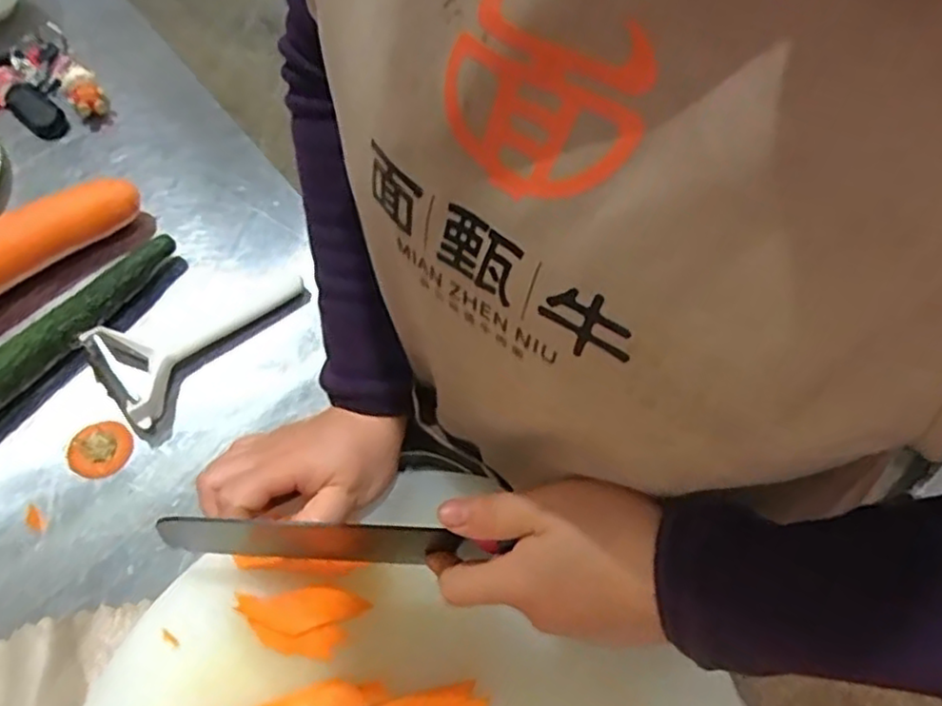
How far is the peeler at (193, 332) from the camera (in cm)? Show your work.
Opposite edges: (128, 425), (292, 271)
Real size ~ 16.3 cm
Size in pixels = sqrt((292 - 128)**2 + (425 - 271)**2) = 225 px
Focal length ~ 680 px
Distance from the camera = focal length * real size / size in pixels = 680 * 16.3 / 225 = 49.3 cm
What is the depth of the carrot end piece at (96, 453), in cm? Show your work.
Opposite edges: (67, 450), (133, 450)
Real size ~ 4.4 cm
Size in pixels = 133 - 67 = 66 px
Distance from the camera = focal length * real size / size in pixels = 680 * 4.4 / 66 = 45.3 cm
